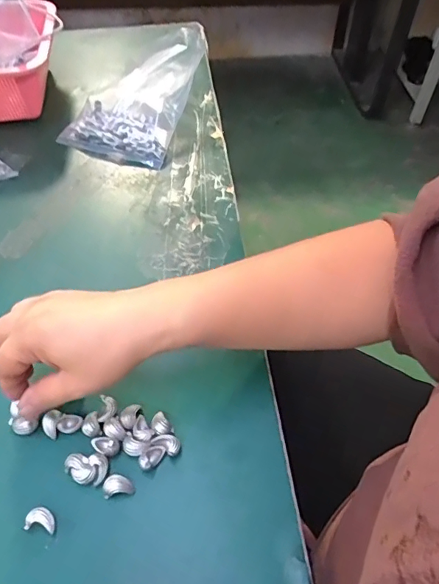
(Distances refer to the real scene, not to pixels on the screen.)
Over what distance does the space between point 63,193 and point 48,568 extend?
363mm

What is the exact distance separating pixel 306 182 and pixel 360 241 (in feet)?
4.52

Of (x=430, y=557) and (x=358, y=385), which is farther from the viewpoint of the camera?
(x=358, y=385)

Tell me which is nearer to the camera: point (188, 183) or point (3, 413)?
point (3, 413)

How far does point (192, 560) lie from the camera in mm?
275

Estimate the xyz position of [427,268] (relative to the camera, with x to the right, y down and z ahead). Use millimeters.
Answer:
(126, -14, 271)

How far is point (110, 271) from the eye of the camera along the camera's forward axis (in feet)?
1.37

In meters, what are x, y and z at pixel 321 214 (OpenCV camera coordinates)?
(0.371, -0.283, 1.627)

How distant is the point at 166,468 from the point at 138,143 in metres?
0.37

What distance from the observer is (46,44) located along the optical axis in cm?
53.6

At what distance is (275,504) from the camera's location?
292 mm

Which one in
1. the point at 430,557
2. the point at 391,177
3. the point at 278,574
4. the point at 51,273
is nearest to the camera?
the point at 430,557

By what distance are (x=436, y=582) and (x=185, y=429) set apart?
18.4 centimetres

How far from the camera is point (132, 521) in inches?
11.37

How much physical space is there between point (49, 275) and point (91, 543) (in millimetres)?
233

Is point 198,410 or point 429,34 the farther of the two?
point 429,34

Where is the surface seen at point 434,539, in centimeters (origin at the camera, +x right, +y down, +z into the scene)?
(9.2, 10.6, 19.1)

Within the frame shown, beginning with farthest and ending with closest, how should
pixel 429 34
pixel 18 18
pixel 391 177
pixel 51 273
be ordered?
1. pixel 429 34
2. pixel 391 177
3. pixel 18 18
4. pixel 51 273

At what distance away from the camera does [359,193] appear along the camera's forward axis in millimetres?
1647

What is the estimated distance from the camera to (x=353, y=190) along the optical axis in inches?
65.11

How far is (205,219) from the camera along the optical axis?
1.525 feet

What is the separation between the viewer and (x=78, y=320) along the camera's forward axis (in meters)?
0.27

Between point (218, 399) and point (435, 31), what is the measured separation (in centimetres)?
210.6
